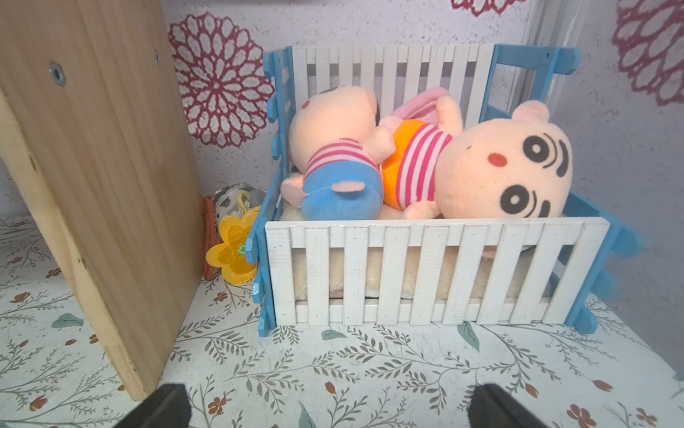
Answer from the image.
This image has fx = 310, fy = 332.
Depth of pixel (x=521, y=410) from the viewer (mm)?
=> 81 mm
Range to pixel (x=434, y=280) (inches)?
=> 10.4 in
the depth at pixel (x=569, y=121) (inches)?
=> 16.4 in
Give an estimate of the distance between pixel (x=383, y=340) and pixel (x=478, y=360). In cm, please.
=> 8.0 cm
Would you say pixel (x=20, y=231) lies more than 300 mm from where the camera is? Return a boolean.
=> True
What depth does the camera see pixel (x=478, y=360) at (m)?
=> 0.258 m
